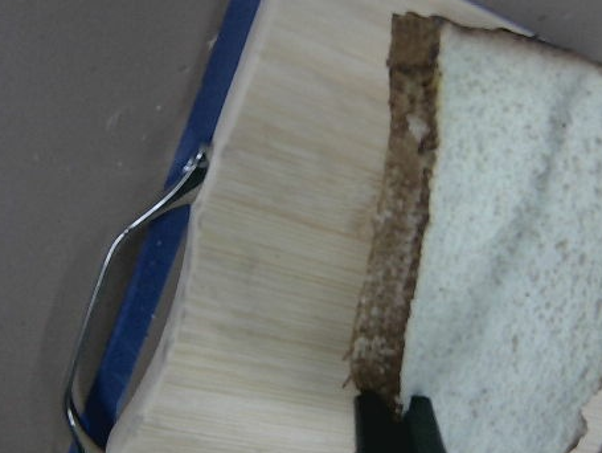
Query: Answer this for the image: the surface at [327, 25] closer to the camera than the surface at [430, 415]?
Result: No
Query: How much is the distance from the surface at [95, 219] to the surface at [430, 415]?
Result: 123 millimetres
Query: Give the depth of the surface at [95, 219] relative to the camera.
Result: 204 millimetres
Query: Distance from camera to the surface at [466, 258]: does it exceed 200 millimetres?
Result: No
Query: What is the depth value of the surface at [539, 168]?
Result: 147 millimetres
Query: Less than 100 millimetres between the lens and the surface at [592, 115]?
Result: No
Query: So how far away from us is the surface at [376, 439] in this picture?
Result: 134 millimetres
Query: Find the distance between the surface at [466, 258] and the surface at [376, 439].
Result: 46 millimetres
